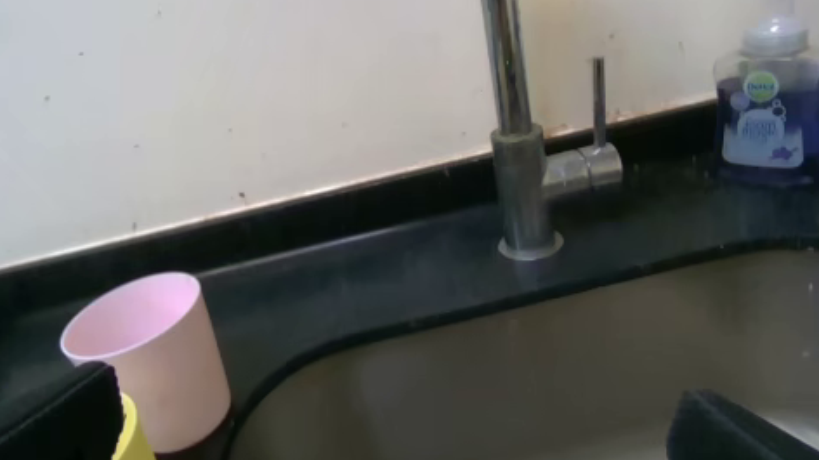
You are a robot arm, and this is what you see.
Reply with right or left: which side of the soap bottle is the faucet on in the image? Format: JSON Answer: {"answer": "left"}
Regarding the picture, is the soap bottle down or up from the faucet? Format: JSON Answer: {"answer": "up"}
